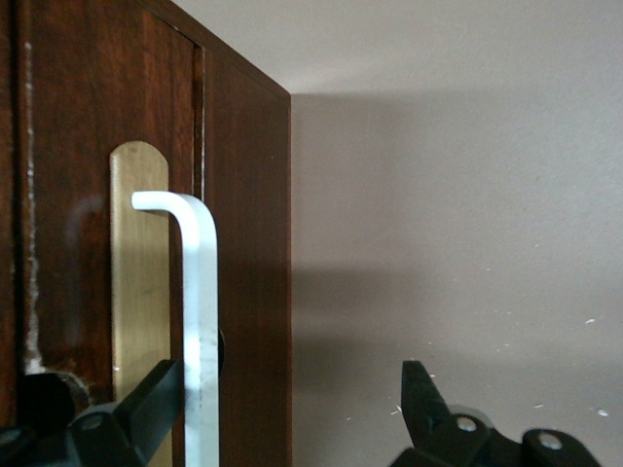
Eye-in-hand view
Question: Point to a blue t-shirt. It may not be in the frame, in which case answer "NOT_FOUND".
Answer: NOT_FOUND

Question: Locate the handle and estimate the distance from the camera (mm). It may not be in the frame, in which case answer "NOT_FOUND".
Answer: (x=201, y=321), 140 millimetres

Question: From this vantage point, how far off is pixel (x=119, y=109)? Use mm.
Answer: 144

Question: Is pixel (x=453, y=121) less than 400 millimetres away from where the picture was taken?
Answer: Yes.

